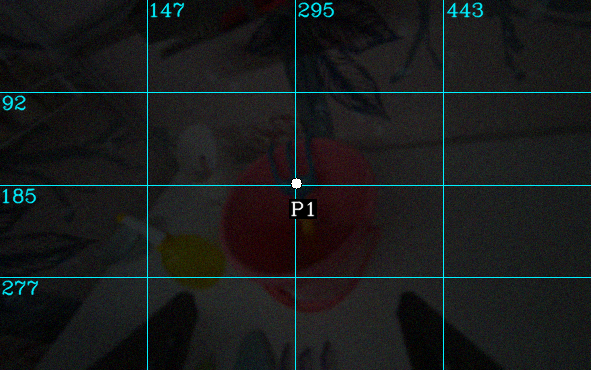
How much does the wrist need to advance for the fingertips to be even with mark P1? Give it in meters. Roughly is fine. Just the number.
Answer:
0.24
